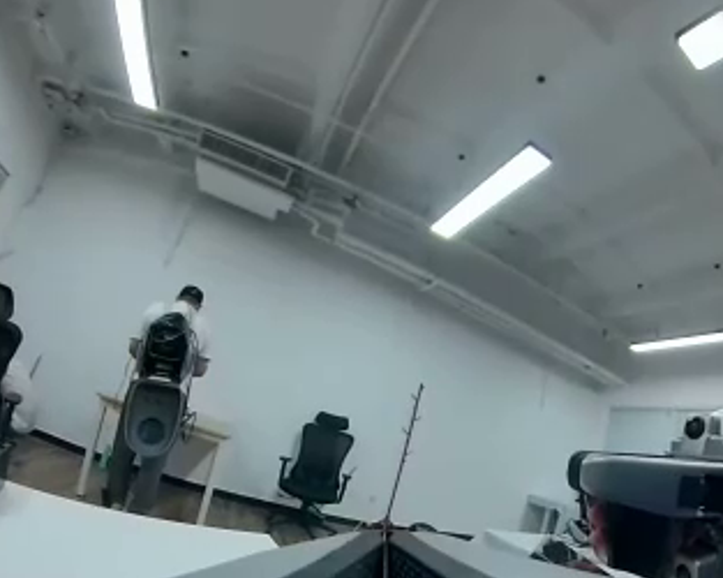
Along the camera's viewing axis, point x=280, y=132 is 3.3 meters out.
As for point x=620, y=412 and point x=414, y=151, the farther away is point x=620, y=412.
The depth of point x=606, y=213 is 3.0 meters.
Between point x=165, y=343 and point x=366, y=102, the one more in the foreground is point x=165, y=343.
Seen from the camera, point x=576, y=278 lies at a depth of 4.0 meters.
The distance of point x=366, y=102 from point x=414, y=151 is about 0.6 meters.
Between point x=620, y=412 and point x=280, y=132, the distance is 5.9 meters.
